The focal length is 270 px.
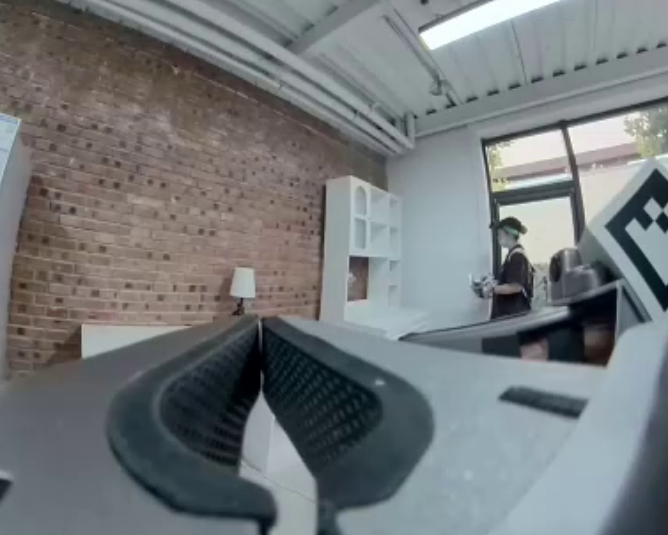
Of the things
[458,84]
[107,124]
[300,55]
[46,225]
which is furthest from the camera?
[458,84]

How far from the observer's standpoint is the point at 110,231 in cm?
107.1

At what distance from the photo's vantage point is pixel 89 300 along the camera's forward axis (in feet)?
3.372

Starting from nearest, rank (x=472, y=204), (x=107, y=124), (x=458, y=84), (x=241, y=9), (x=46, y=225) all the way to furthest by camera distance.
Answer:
(x=46, y=225), (x=107, y=124), (x=241, y=9), (x=458, y=84), (x=472, y=204)

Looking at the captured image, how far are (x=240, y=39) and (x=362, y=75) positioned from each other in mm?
1327

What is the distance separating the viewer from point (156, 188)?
1239mm

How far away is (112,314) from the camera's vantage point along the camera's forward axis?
113.2 centimetres

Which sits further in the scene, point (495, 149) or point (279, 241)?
point (495, 149)

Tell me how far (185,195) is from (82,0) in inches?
56.57

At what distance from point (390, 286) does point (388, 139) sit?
1.614 metres

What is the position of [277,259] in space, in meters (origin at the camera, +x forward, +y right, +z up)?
(2.027, -0.425, 0.051)

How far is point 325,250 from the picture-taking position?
2.338 metres

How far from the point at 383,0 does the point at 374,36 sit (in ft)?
1.896

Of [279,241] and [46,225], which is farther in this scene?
[279,241]

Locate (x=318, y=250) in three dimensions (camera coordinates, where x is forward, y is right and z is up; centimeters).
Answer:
(239.9, -13.7, 14.5)

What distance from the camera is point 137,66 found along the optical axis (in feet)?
3.227

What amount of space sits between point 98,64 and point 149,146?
60.1 cm

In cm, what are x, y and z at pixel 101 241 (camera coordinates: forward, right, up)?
(104.1, -116.3, 6.0)

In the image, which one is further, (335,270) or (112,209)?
(335,270)

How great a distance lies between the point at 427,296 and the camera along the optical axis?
3.168 metres

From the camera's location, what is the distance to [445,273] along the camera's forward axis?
120.50 inches

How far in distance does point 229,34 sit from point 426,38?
130.7 centimetres

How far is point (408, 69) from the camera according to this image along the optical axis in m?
2.145
